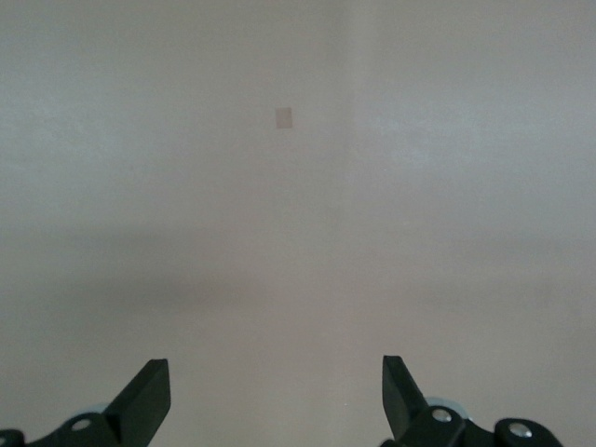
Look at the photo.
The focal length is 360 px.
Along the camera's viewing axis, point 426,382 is 23.7 in out.
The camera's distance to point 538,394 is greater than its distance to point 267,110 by 3.4 in.
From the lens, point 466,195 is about 22.1 in away.
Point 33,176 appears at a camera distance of 20.7 in.
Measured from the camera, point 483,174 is 22.0 in away.
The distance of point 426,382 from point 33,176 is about 27.4 in.
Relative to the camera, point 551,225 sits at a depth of 22.6 in.
